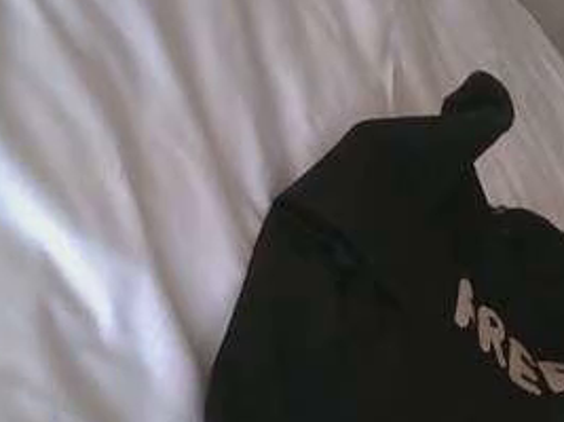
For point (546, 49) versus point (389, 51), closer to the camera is point (389, 51).
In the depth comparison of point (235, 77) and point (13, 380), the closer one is point (13, 380).
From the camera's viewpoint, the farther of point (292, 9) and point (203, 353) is point (292, 9).
